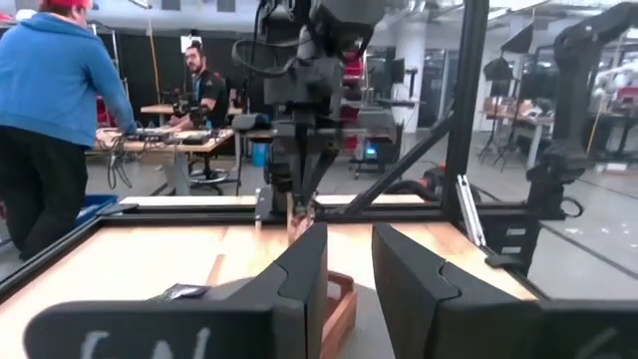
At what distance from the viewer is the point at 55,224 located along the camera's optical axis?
5.265 ft

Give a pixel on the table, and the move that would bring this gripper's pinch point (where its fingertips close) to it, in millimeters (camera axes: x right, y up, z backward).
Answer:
(120, 259), offset (-337, -107, -410)

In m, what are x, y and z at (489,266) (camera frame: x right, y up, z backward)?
(0.279, -0.140, -0.533)

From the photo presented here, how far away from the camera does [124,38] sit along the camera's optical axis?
4216 millimetres

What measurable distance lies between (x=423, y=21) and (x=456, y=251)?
4.226 meters

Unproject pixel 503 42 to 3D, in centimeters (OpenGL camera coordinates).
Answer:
(229.3, 176.1, -402.2)

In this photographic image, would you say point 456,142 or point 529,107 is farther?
point 529,107

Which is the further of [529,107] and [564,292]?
[529,107]

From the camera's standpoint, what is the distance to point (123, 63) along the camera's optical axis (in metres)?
4.249

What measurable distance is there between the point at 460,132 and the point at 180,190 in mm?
1990

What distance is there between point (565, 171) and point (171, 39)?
481.3 centimetres

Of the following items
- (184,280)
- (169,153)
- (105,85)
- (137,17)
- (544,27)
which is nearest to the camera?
(184,280)

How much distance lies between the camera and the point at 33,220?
5.371 ft

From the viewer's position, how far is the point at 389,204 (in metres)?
0.754

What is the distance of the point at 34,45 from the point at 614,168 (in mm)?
5452

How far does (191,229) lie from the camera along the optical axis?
0.633 m

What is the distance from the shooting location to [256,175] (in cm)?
368.3

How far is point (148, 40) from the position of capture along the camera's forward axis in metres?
4.262
